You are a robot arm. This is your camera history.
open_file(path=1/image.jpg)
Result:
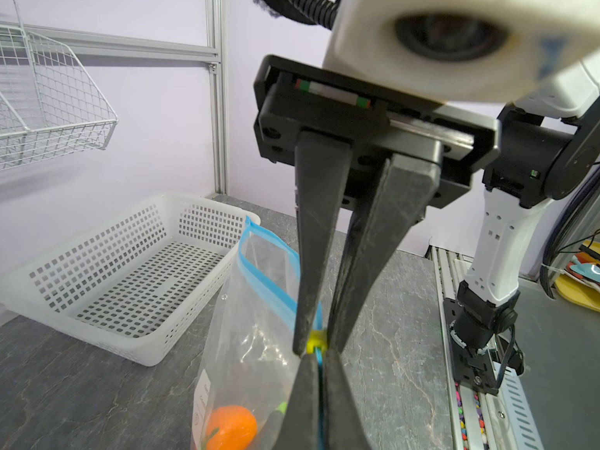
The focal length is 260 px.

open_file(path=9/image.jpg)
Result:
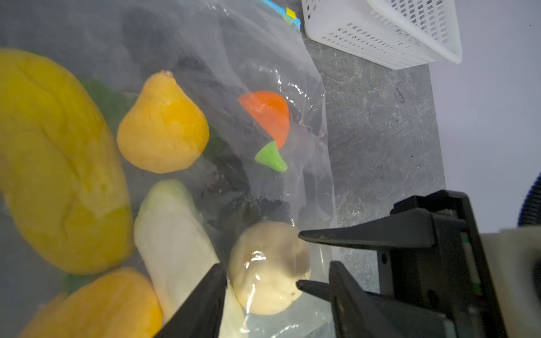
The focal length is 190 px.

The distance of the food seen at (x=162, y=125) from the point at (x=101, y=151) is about 0.038m.
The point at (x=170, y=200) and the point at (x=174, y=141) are 0.037m apart.
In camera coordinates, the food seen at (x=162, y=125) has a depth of 0.118m.
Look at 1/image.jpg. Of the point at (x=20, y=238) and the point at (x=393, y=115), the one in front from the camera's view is the point at (x=393, y=115).
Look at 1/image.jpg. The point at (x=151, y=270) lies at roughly 0.578m from the camera.
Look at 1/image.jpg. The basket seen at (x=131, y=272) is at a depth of 0.567m.
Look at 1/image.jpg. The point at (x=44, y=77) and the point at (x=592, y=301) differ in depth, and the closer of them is the point at (x=44, y=77).
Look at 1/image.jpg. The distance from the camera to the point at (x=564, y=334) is 0.550m.
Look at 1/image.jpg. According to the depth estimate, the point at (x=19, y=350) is 0.425m from the camera.
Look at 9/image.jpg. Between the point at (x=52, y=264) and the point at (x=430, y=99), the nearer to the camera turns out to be the point at (x=52, y=264).
